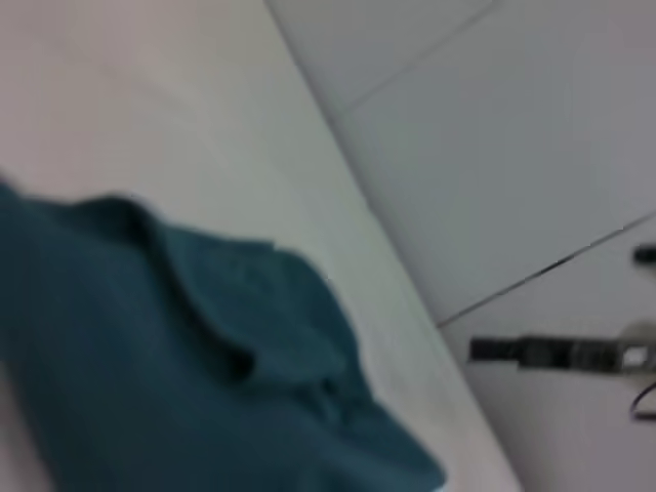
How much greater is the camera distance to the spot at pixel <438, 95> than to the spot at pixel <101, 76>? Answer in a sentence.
The spot at pixel <438, 95> sits 503 millimetres further back.

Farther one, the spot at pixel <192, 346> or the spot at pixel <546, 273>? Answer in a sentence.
The more distant is the spot at pixel <546, 273>.

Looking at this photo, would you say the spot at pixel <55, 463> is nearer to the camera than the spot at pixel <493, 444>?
Yep

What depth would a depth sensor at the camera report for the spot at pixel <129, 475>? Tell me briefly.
Depth: 249 millimetres.

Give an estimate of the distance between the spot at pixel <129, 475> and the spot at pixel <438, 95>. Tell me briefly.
roughly 817 millimetres

